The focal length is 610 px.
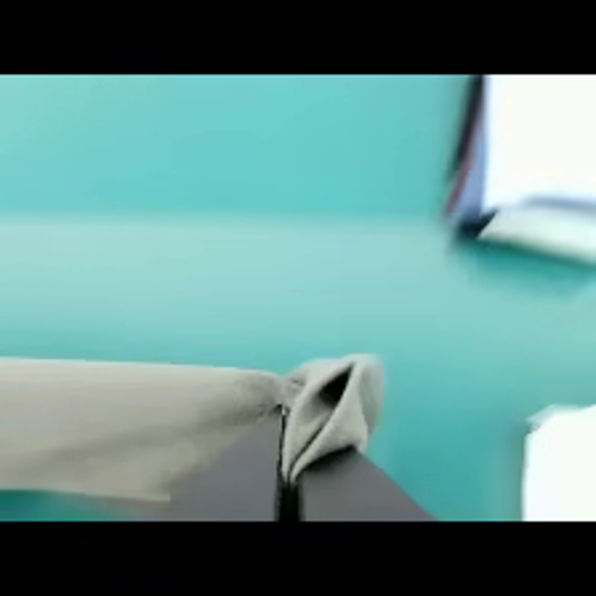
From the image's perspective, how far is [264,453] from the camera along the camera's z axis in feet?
0.438

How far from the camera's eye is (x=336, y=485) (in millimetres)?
117

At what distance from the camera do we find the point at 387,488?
0.114 metres

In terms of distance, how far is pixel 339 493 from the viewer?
0.113 m

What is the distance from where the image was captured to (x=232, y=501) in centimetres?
11.0

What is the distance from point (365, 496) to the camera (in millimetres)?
111

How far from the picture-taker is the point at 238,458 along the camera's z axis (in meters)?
0.130
